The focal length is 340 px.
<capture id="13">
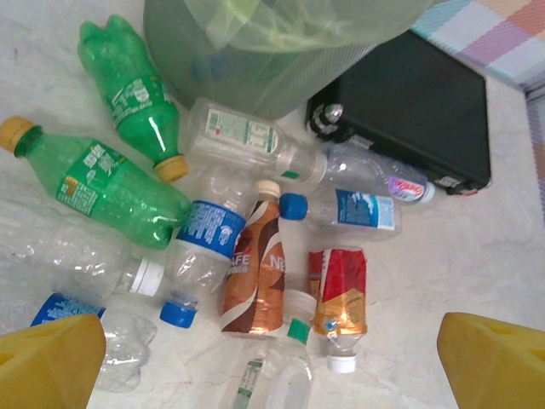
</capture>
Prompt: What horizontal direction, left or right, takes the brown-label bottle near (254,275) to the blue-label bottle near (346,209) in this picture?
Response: right

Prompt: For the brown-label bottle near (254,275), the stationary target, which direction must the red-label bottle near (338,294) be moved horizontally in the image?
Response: left

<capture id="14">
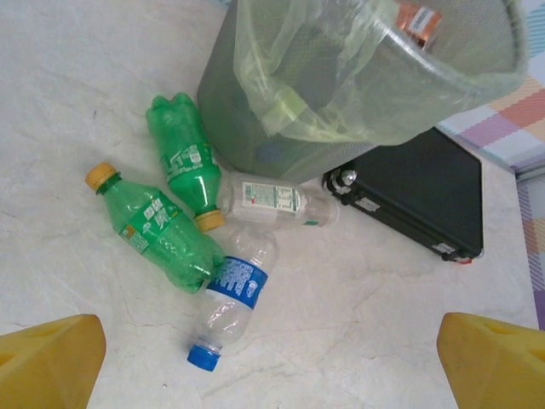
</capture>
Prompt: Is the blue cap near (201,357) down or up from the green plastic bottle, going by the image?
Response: down

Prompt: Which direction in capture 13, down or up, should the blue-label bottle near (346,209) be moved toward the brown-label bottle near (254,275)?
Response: down

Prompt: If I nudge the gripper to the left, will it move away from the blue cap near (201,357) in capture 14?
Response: no

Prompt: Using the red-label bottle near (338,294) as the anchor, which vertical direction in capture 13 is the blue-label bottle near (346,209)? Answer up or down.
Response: up

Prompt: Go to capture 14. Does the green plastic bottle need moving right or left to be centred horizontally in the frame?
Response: right

